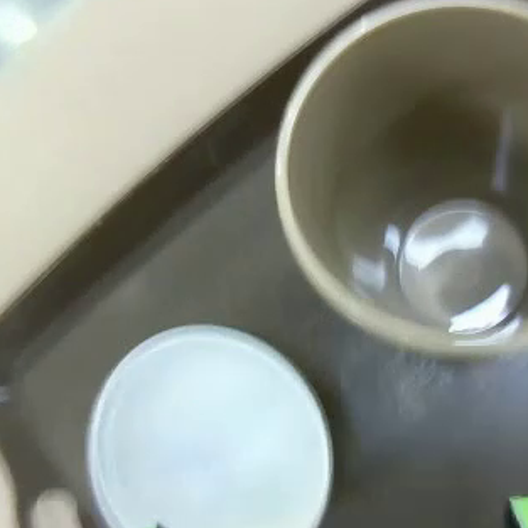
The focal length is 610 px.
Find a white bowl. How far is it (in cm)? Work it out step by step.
Position in the image: (210, 456)
Edge pixels: (102, 386), (320, 524)
Apparent size = sqrt((320 - 102)^2 + (524 - 386)^2) = 258 px
Real size: about 12.3 cm
Distance from the camera = focal length * real size / apparent size = 610 * 12.3 / 258 = 29.1 cm
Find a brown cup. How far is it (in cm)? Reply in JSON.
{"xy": [463, 172], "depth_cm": 25.6}
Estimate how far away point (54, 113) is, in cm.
32.0
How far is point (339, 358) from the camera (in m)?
0.288
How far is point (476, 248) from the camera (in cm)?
27.4
